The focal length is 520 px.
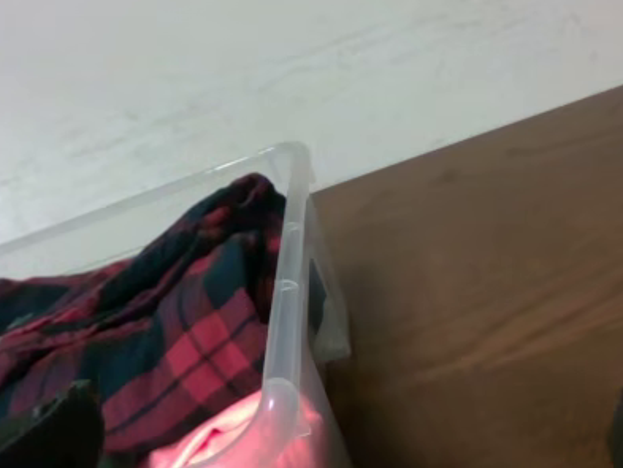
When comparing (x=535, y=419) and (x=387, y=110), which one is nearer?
(x=535, y=419)

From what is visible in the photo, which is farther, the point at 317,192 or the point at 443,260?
the point at 317,192

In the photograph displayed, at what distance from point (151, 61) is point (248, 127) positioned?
121mm

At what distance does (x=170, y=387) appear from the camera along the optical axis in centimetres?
21.9

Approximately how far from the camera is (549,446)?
0.823ft

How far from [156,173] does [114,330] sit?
0.384 m

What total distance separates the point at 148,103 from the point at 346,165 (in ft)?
0.761

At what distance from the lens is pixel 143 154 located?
611 mm

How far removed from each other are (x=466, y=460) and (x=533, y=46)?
46.2 cm

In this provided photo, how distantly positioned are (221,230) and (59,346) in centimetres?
10.0

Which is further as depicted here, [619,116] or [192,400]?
[619,116]

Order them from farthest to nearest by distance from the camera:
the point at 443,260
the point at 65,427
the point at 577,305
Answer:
the point at 443,260
the point at 577,305
the point at 65,427

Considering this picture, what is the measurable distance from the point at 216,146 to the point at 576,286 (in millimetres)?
418

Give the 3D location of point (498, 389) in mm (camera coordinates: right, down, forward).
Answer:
(110, 91, 292)

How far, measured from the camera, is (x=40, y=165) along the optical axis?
2.027 ft

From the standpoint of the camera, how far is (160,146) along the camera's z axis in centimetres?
60.6

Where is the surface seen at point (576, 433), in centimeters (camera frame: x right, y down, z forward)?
(13.6, 10.2, 25.1)

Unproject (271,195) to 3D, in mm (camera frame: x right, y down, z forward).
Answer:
(-24, -24, 323)

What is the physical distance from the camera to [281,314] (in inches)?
7.91

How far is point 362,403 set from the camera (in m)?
0.325

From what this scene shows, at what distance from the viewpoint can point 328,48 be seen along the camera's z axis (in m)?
0.552

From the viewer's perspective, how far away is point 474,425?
27.9 cm

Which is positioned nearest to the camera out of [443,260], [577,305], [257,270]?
[257,270]
